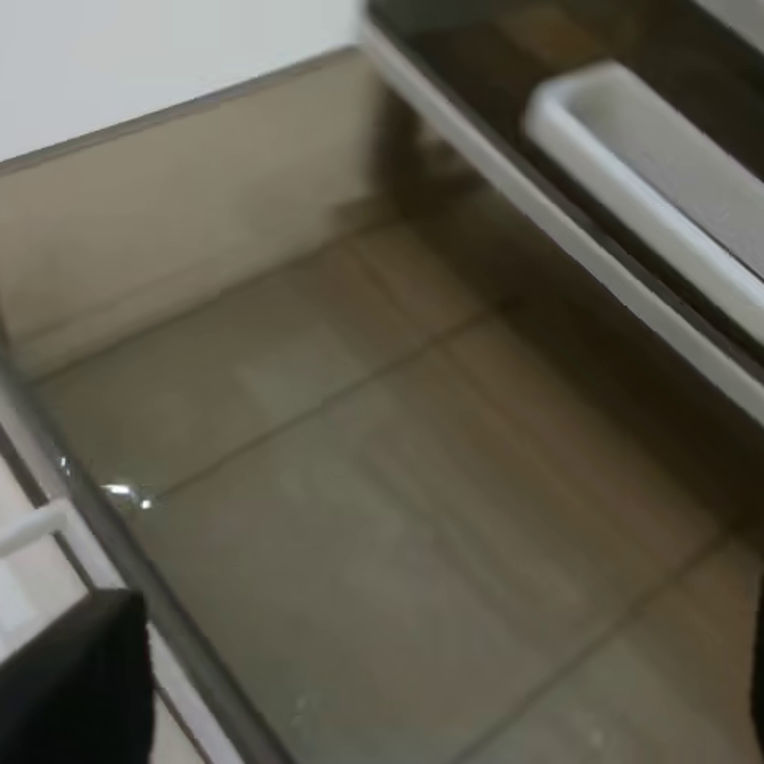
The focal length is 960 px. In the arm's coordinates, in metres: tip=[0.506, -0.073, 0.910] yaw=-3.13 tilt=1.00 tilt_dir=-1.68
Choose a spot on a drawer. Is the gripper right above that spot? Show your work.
Drawer: pixel (393, 527)
Spot straight below the gripper: below the picture
Gap right in the picture ≈ 0.023 m
Gap up in the picture ≈ 0.115 m
Picture right, in the arm's axes = (cos(yaw), sin(yaw)) = (cos(-3.13), sin(-3.13)) = (-1.000, -0.012)
Picture up, in the arm's axes = (-sin(yaw), cos(yaw)) = (0.012, -1.000)
Move = gap right × picture right + gap up × picture up = 0.023 × (-1.000, -0.012) + 0.115 × (0.012, -1.000) = (-0.022, -0.115) m
New position = tip + move = (0.506, -0.073) + (-0.022, -0.115) = (0.484, -0.188) m
Length of the move = √((-0.022)² + (-0.115)²) = 0.117 m
Lined up (within 0.02 m)? 0.117 ≥ 0.02, so no
